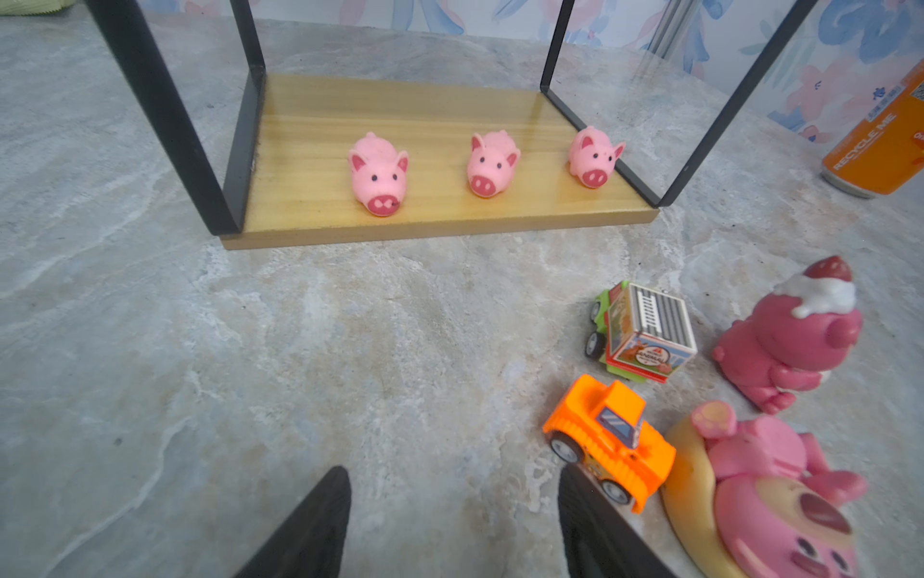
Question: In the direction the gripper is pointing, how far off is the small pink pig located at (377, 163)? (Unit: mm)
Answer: Estimated 127 millimetres.

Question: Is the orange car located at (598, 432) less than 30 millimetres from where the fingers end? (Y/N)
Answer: N

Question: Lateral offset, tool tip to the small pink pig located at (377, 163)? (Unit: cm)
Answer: About 4.0 centimetres to the left.

